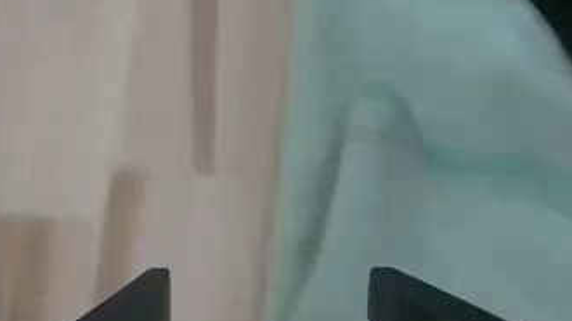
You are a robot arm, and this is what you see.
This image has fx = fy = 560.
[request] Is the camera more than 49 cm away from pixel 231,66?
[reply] no
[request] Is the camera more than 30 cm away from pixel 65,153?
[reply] no
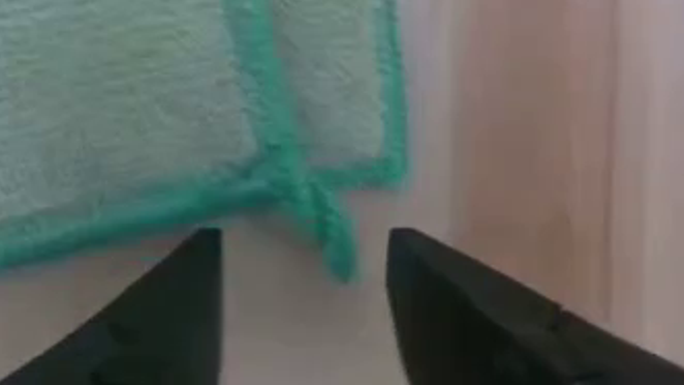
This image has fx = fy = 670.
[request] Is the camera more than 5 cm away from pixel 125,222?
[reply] yes
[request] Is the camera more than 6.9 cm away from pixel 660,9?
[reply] yes
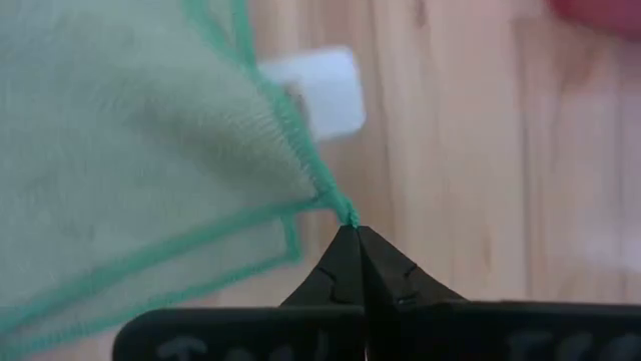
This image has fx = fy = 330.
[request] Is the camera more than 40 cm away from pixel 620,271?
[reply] no
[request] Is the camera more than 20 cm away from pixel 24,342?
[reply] no
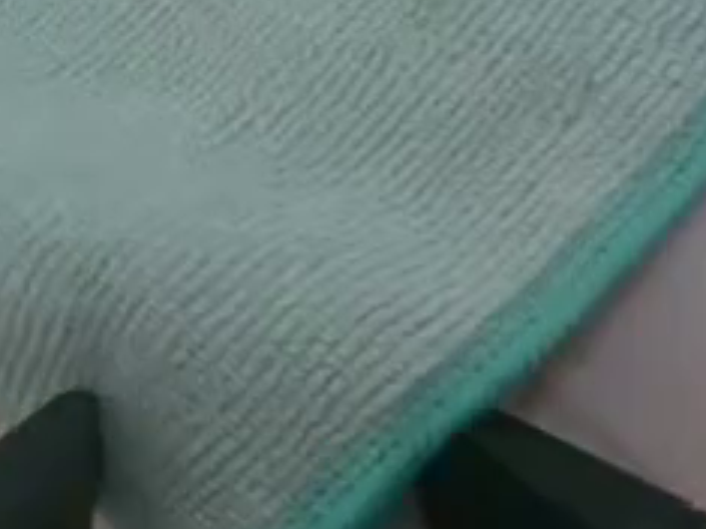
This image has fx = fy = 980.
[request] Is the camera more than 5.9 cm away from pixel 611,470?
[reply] yes
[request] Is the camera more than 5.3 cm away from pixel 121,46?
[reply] yes
